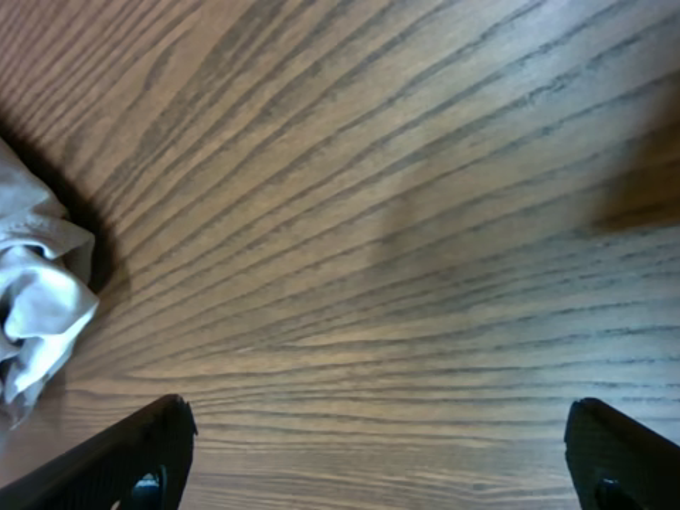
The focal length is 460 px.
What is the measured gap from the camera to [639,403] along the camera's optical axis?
0.419 feet

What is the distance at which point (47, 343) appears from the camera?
0.244m

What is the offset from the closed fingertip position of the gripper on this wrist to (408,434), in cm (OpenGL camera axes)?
(2.0, -3.7, -8.7)

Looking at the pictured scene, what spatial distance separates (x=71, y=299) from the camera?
0.718ft

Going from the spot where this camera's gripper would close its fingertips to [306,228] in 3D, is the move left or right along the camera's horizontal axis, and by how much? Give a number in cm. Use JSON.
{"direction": "left", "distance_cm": 1.9}

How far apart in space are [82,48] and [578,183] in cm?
19.1

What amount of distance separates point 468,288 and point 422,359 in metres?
0.035

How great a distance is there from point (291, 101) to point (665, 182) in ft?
0.358

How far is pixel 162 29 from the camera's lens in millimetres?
165

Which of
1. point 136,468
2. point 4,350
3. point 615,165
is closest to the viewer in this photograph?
point 136,468

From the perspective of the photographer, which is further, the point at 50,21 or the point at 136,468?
the point at 50,21

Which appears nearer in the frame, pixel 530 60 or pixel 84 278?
pixel 530 60

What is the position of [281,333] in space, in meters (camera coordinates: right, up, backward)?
(-0.024, -0.033, -0.196)

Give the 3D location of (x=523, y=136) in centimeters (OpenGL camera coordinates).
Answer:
(4.8, 3.1, -11.7)

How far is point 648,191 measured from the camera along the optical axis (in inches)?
4.20

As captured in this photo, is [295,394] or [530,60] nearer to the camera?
[530,60]

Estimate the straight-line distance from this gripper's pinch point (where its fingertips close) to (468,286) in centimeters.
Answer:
6.3

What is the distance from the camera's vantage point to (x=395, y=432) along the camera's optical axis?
7.28 inches

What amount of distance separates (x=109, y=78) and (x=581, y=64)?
172mm

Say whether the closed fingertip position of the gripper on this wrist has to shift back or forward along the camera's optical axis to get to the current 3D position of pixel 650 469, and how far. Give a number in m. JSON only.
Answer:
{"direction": "back", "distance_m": 0.031}

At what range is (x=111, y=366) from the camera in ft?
0.937

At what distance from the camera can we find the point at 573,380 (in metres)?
0.136

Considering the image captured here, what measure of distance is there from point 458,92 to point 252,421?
0.606 ft

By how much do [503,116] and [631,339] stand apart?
0.072 meters

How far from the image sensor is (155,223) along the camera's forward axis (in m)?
0.210

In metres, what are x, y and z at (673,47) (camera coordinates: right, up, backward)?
(0.073, 0.045, -0.094)

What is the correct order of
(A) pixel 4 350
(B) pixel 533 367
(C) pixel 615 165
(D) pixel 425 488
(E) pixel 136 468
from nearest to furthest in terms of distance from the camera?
(E) pixel 136 468 → (C) pixel 615 165 → (B) pixel 533 367 → (D) pixel 425 488 → (A) pixel 4 350
